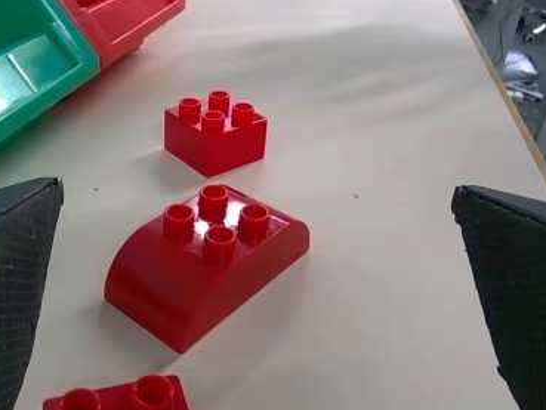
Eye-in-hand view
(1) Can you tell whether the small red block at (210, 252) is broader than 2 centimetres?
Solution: yes
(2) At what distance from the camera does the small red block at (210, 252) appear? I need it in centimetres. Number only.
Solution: 16.5
